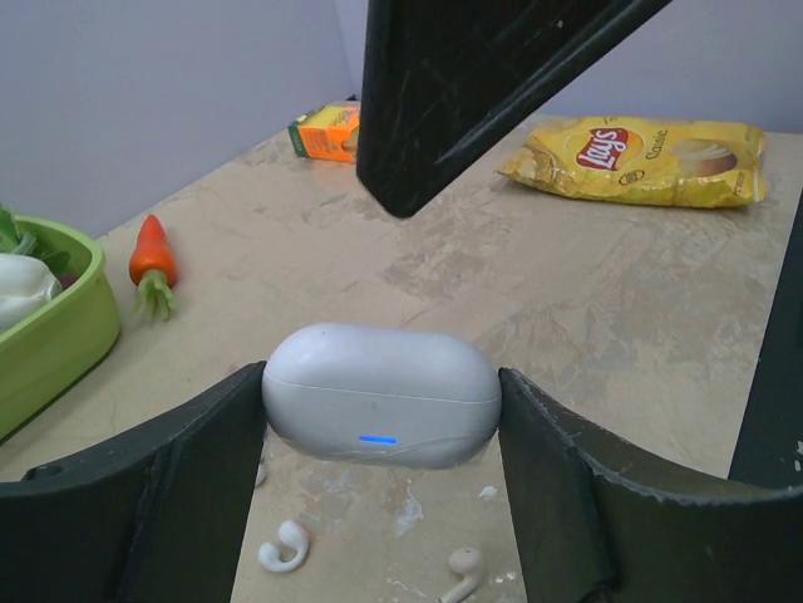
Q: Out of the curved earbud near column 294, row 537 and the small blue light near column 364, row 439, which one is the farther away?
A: curved earbud
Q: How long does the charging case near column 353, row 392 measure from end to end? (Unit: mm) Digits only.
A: 64
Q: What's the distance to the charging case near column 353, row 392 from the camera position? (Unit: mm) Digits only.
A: 126
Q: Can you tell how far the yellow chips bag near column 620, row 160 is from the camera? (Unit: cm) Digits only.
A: 50.6
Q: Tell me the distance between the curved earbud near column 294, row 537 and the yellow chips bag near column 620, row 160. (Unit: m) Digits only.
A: 0.463
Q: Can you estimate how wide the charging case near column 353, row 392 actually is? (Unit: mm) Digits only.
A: 36
